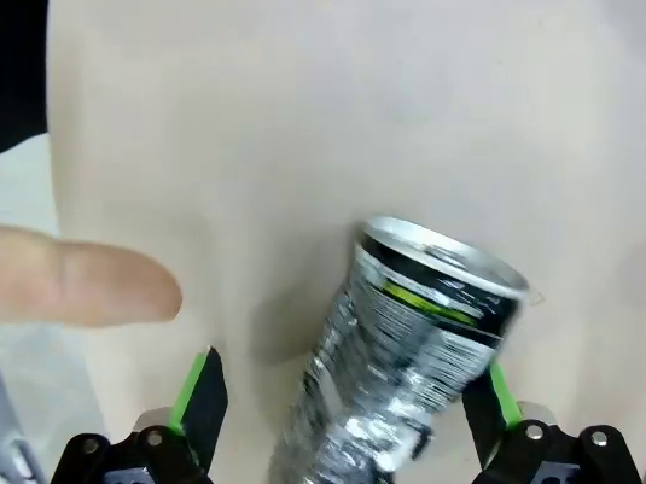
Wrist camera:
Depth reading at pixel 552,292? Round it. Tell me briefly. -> The depth is 15 centimetres.
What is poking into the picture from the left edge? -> It is a person's finger, pointing to the right.
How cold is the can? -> I can't tell the can's temperature from a photo.
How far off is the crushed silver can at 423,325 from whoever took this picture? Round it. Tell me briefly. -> Estimated at 11 centimetres.
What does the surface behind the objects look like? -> It is a plain, pale off-white surface with some soft shadows on it.
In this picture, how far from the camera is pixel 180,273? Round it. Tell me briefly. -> Roughly 15 centimetres from the viewpoint.
